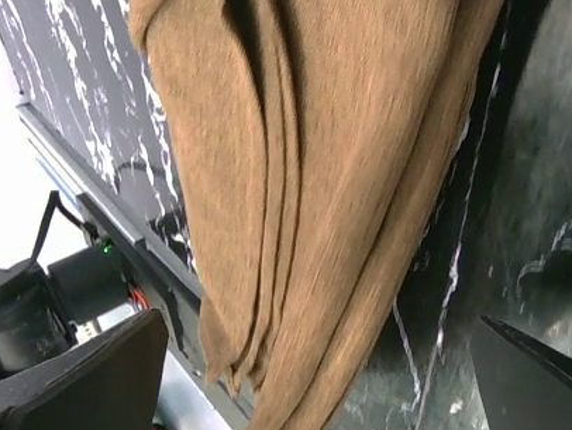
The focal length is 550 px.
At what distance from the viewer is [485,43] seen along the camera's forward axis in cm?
11.7

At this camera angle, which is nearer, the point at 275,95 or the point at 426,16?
the point at 426,16

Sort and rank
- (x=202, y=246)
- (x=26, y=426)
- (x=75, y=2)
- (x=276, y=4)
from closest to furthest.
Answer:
(x=26, y=426) → (x=276, y=4) → (x=202, y=246) → (x=75, y=2)

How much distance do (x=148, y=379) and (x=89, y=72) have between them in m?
0.31

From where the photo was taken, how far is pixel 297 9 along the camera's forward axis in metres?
0.15

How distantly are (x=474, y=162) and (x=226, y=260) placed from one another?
0.14m

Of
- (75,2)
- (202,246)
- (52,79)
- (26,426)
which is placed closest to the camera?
(26,426)

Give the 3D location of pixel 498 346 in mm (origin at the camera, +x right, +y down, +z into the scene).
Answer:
(48, 29, 119)

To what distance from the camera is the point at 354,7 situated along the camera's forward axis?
0.13 meters

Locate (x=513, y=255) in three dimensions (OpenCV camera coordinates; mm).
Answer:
(61, 11, 144)

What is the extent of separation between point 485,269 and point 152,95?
22.1 cm

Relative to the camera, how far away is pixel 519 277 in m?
0.14

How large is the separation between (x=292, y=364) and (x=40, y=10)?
37.6 cm

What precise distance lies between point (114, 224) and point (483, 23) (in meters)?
0.45

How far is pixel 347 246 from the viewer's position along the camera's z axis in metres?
0.15

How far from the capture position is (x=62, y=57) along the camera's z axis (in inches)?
17.18

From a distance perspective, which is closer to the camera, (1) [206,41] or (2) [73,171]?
(1) [206,41]

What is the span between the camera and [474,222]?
15.1cm

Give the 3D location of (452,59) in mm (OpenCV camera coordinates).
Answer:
(36, -33, 118)

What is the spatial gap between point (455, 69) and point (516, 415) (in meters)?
0.07

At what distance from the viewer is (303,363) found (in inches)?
6.78

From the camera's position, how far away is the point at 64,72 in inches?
17.74

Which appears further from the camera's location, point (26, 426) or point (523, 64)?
point (523, 64)
